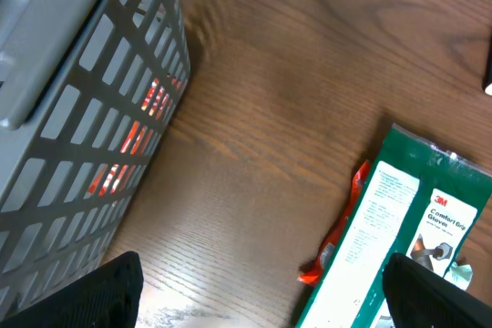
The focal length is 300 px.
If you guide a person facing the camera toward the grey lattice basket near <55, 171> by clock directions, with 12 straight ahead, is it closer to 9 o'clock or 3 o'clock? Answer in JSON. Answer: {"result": "3 o'clock"}
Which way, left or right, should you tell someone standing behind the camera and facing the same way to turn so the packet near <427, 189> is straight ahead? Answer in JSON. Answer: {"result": "right"}
